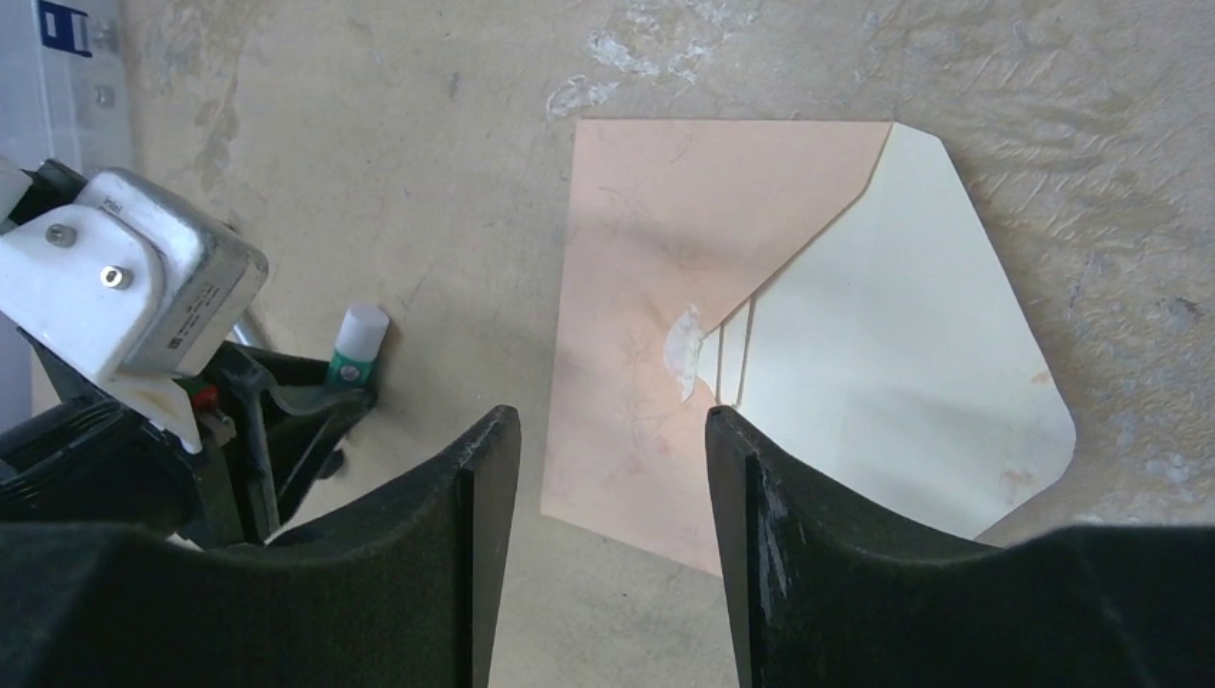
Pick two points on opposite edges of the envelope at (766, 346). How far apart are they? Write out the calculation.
Real span ≈ 16.2 cm
Edge pixels: (558, 344), (1039, 350)
Span in pixels = sqrt((1039 - 558)^2 + (350 - 344)^2) = 481 px
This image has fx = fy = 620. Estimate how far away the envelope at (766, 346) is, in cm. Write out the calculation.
Depth = focal length * real span / span in pixels = 620 * 16.2 / 481 = 20.9 cm
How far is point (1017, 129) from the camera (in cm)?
17.0
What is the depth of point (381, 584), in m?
0.063
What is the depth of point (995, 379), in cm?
17.9
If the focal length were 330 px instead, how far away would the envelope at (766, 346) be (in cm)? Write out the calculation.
Depth = focal length * real span / span in pixels = 330 * 16.2 / 481 = 11.1 cm
